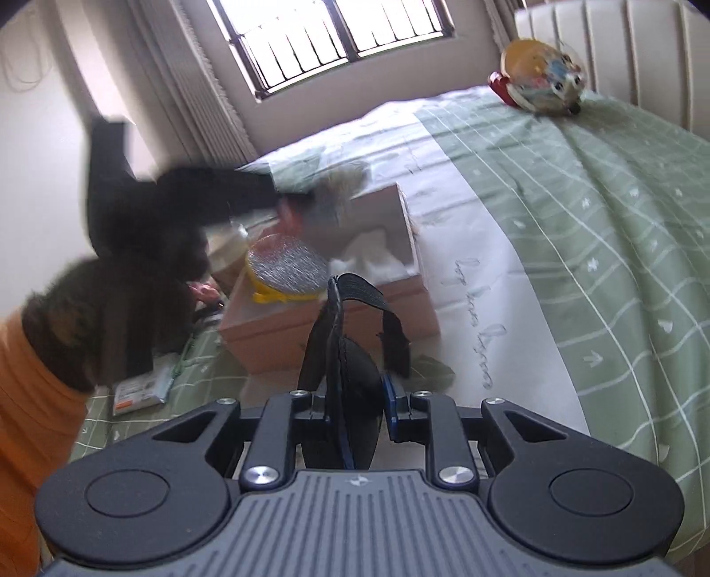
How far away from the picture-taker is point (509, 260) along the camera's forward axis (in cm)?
29.9

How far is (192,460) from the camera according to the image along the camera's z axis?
0.056 metres

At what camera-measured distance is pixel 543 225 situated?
331 mm

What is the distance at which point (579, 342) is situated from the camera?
213 millimetres

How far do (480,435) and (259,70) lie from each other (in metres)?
2.448

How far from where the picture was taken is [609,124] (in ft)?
1.498

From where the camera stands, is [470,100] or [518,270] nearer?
[518,270]

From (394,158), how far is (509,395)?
23.13 inches

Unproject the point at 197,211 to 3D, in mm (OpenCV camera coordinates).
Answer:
(-102, -56, 185)

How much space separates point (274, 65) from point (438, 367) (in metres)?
2.319

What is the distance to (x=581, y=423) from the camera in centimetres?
17.1

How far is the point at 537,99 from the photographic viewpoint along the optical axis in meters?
0.595

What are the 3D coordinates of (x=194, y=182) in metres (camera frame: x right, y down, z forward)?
(-0.101, -0.071, 0.175)

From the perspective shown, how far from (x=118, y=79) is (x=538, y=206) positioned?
2342mm

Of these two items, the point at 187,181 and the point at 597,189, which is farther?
the point at 597,189

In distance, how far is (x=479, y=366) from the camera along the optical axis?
236 millimetres

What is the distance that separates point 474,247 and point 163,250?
0.297 metres

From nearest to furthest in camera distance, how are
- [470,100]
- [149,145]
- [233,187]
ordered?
[233,187] < [470,100] < [149,145]

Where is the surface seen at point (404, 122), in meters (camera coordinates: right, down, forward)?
(0.135, -0.532, 0.888)

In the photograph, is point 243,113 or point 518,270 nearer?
point 518,270

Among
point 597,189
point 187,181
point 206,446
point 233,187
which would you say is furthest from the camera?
point 597,189

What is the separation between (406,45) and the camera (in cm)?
162.2

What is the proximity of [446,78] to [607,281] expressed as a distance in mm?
2079
